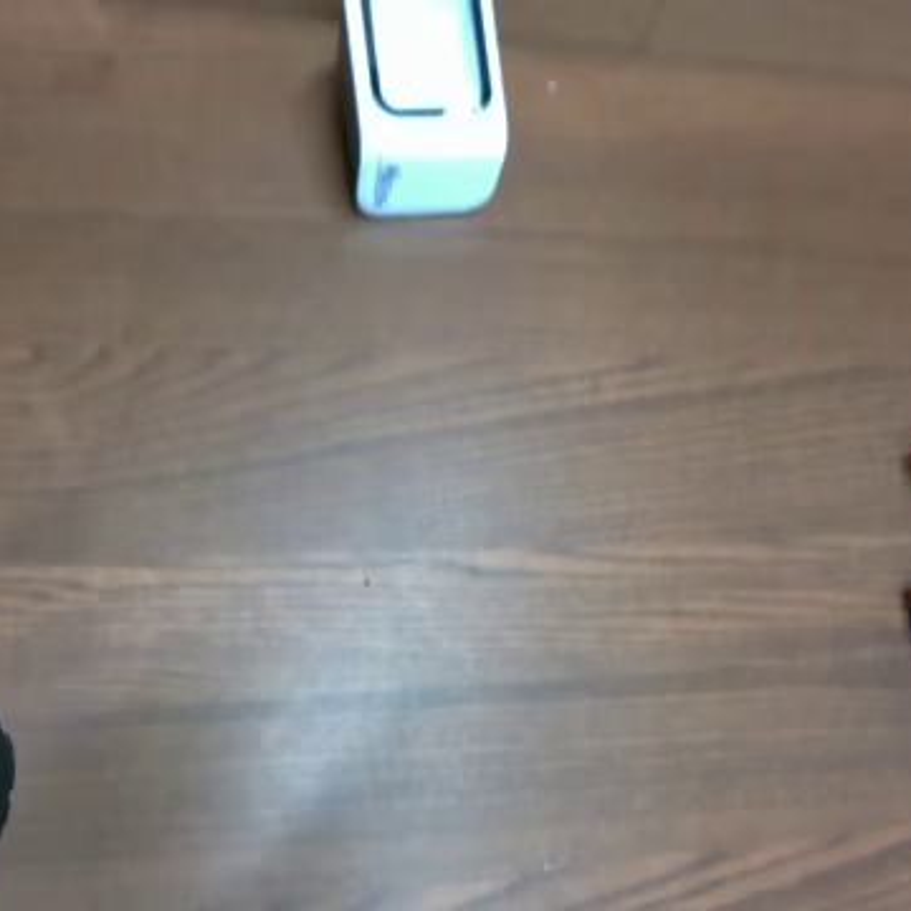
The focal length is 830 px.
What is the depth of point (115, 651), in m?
0.40
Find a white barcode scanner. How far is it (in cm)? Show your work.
Position in the image: (426, 117)
Opposite edges: (346, 109), (503, 103)
Size in pixels = √((503 − 346)² + (109 − 103)²) = 157 px
Physical size ≈ 9.2 cm
Depth = focal length × physical size ÷ size in pixels = 830 × 9.2 ÷ 157 = 48.6 cm
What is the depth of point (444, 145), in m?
0.47
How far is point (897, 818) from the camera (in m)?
0.45
